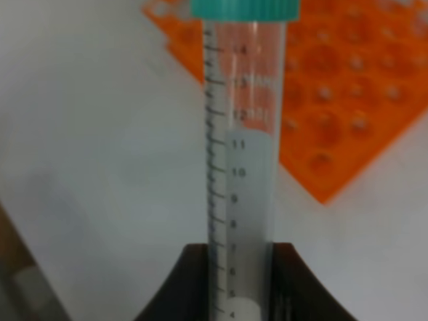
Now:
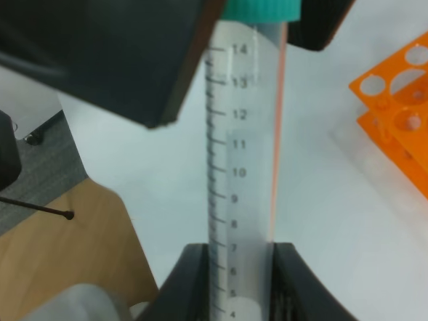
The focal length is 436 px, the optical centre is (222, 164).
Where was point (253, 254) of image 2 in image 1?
moved
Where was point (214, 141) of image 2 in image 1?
moved
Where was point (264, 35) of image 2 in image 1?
moved
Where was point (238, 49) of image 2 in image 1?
moved
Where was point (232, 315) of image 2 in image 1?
moved
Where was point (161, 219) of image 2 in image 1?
out of view
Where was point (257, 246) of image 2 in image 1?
moved
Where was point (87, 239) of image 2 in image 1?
out of view
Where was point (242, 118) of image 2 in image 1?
moved
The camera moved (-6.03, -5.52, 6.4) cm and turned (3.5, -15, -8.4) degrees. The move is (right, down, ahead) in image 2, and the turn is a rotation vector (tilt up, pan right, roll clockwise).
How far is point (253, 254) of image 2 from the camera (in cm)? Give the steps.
In image 1: it moved, so can't triangulate
Depth: about 9.8 cm
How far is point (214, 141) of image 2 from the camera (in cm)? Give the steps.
In image 1: it moved, so can't triangulate
Depth: about 9.2 cm
